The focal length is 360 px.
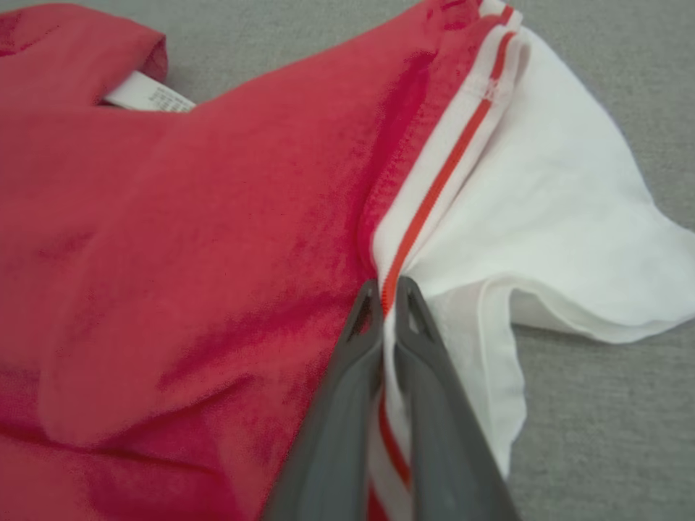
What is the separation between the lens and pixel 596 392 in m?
0.09

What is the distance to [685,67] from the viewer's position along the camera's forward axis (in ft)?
0.50

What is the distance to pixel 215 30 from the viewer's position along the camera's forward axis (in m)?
0.20

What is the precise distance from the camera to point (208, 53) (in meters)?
0.19

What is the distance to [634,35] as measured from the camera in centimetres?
17.0

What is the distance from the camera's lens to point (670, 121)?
135 mm

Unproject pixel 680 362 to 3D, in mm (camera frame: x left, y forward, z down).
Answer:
(-94, 93, 29)

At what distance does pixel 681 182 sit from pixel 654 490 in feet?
0.35

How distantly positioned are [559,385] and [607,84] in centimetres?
14.0

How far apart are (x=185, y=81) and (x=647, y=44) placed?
23.2cm

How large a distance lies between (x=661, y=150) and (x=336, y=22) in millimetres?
170

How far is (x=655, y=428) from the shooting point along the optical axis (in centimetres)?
8.6

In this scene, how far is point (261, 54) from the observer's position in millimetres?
184

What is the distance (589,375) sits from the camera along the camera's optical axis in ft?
0.31

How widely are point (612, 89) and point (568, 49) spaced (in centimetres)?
3.4

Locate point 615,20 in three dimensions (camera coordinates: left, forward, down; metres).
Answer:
(-0.145, 0.179, -0.131)

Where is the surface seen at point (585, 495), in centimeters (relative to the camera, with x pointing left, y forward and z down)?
(-5.8, 8.2, 5.8)
